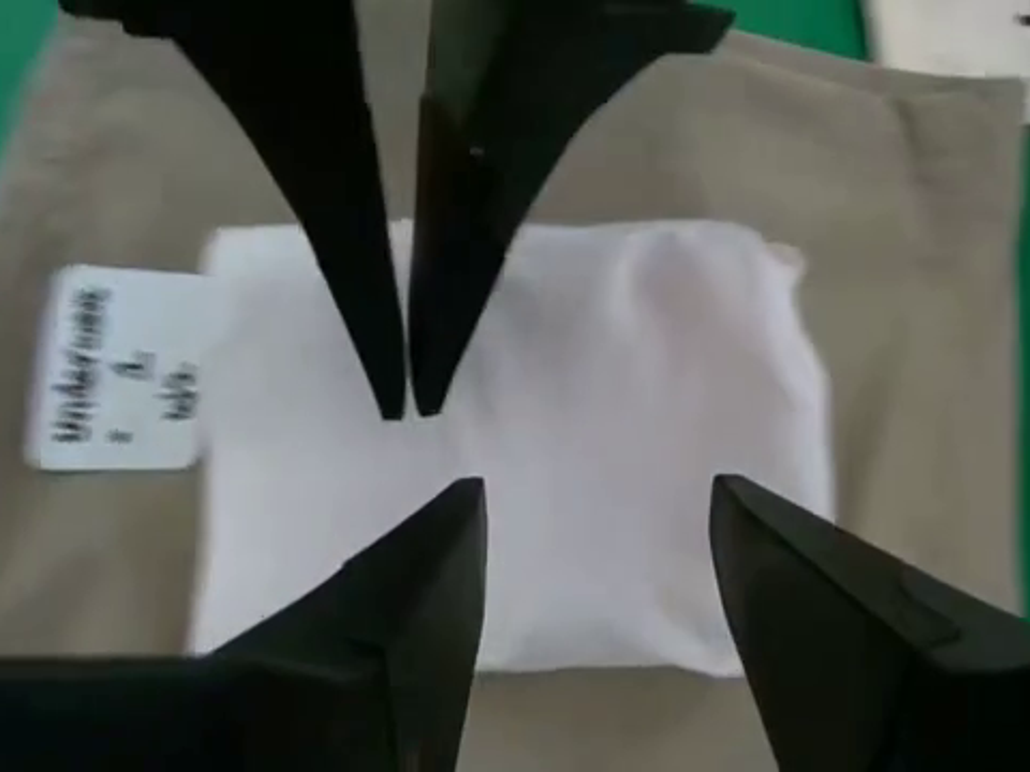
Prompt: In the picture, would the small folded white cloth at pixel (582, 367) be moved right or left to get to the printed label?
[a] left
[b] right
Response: [a]

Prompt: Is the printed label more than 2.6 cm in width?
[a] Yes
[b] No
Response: [a]

